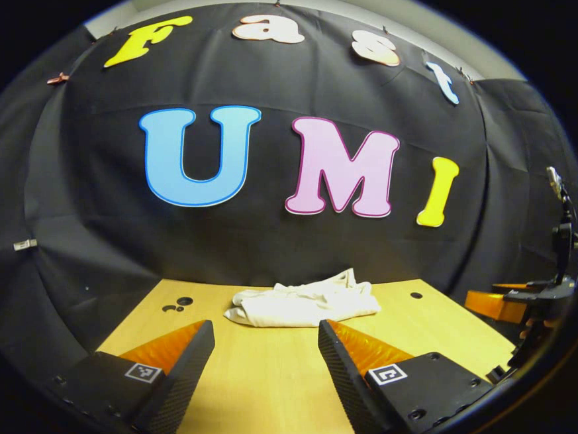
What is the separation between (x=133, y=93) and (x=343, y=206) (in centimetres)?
78.3

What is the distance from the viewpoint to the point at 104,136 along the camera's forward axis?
422 mm

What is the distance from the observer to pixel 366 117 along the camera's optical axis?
0.58 metres

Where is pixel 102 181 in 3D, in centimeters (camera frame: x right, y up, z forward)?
(-57.8, 14.2, 46.9)

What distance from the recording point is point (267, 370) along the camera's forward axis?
1.100 ft

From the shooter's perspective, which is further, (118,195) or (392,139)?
(392,139)

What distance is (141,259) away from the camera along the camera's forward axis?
0.59 m

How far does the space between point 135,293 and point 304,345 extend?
0.63 m

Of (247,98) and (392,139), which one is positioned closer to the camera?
(247,98)

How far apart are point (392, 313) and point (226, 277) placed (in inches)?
23.15

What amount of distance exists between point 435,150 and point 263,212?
2.246 ft

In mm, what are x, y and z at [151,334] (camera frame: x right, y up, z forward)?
(-346, -341, 379)

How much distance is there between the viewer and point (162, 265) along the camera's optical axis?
622mm

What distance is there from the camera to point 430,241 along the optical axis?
2.416ft

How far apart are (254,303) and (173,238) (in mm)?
338

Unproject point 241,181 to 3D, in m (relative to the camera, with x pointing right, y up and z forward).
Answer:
(-0.128, 0.112, 0.561)

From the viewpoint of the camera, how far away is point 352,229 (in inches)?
26.44

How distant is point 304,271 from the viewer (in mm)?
708

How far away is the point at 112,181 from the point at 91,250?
292 millimetres

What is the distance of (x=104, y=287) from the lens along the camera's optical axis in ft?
1.65
